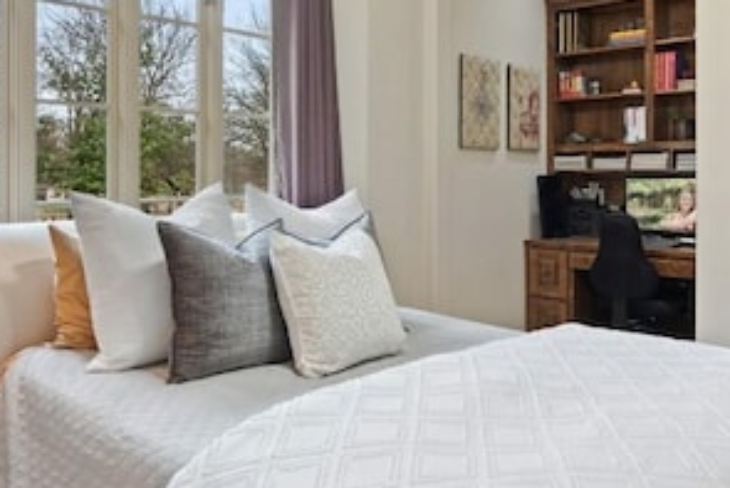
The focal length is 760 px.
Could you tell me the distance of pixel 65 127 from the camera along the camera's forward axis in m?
2.90

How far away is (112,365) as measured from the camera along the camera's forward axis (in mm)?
2024

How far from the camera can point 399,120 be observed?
386 centimetres

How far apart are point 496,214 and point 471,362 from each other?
278cm

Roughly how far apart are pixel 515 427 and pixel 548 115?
3.72m

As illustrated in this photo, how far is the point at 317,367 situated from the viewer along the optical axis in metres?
2.00

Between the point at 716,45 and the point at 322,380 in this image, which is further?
the point at 716,45

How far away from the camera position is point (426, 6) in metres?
3.92

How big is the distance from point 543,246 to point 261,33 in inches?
82.5

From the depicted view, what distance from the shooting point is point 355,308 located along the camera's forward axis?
6.93 feet

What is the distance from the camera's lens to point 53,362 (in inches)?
82.7

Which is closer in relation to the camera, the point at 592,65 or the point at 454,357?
the point at 454,357

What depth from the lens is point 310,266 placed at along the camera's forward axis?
210cm

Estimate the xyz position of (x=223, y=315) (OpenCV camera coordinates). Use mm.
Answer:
(-364, 180, 2013)

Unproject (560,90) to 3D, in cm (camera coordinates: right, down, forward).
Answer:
(127, -100, 485)

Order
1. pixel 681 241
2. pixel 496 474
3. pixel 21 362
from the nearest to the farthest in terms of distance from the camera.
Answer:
1. pixel 496 474
2. pixel 21 362
3. pixel 681 241

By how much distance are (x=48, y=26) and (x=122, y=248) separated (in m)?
1.21

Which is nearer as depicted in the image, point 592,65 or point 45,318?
point 45,318

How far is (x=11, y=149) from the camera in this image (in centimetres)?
276

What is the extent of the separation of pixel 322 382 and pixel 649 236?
3086 mm

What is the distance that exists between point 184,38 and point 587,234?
2.76 m

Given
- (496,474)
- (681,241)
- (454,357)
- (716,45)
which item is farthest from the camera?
(681,241)

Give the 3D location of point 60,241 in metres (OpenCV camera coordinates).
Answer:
(-0.90, -0.01, 2.29)
